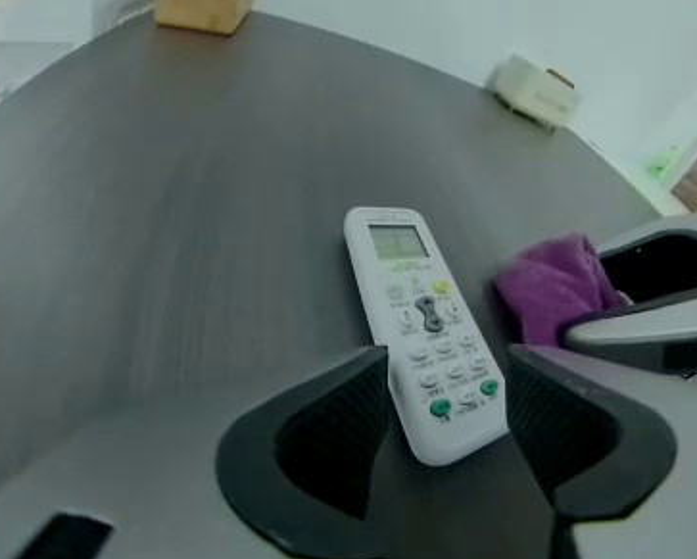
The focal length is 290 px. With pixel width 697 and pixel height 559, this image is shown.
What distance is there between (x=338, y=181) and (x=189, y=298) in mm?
125

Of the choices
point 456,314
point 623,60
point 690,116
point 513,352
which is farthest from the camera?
point 690,116

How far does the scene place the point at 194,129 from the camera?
0.197m

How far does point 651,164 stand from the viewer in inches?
33.95

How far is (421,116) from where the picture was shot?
1.080 ft

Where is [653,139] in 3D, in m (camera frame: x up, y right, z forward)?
(0.601, 1.410, 0.752)

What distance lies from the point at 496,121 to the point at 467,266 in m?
0.421

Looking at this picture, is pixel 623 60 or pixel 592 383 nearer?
pixel 592 383

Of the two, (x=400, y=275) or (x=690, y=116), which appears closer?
(x=400, y=275)

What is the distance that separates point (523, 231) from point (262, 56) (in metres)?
0.380

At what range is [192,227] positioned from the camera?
5.99 inches

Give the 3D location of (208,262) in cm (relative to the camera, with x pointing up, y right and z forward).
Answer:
(0.6, -6.8, 14.4)

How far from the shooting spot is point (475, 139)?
34.0 centimetres

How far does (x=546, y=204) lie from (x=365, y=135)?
0.229 m

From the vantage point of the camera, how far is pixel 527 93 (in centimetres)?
48.7

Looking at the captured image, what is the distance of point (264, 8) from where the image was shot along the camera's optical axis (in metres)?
0.453

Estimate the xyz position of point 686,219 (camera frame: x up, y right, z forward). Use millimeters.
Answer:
(23, 194, 94)

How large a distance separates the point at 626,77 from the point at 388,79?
985mm

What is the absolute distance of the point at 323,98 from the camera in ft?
0.922

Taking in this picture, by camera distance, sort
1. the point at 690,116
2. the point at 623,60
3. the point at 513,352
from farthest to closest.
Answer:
1. the point at 690,116
2. the point at 623,60
3. the point at 513,352

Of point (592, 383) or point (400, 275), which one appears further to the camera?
point (400, 275)

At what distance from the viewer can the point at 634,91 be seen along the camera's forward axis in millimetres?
573

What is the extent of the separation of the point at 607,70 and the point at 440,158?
3.107 ft
